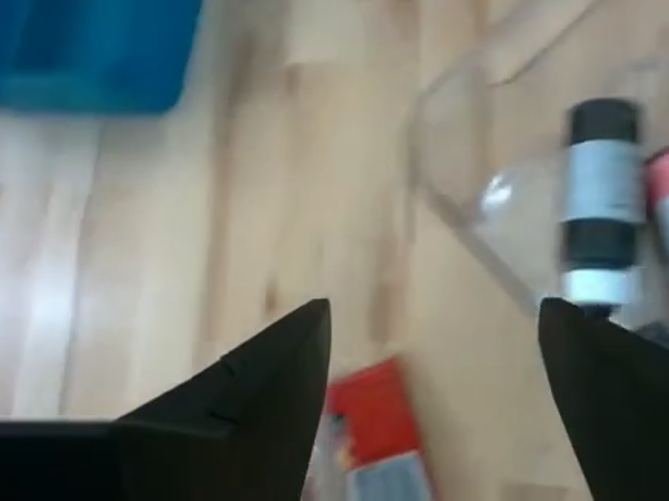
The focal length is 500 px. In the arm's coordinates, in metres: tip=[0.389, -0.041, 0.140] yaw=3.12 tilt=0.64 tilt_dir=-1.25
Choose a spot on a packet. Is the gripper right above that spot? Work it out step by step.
Packet: at (376, 423)
Where the gripper would land: (487, 338)
Offset right in the picture: about -0.055 m
Offset up in the picture: about -0.041 m
Picture right, in the arm's axes = (cos(yaw), sin(yaw)) = (cos(3.12), sin(3.12)) = (-1.000, 0.022)
Picture up, in the arm's axes = (-sin(yaw), cos(yaw)) = (-0.022, -1.000)
Move = offset right * picture right + offset up * picture up = -0.055 * (-1.000, 0.022) + (-0.041) * (-0.022, -1.000) = (0.056, 0.040) m
Goal = tip + move = (0.389, -0.041) + (0.056, 0.040) = (0.445, -0.001) m
Length of the move = sqrt(0.056^2 + 0.040^2) = 0.069 m
Lined up (within 0.02 m)? 0.069 >= 0.02, so no
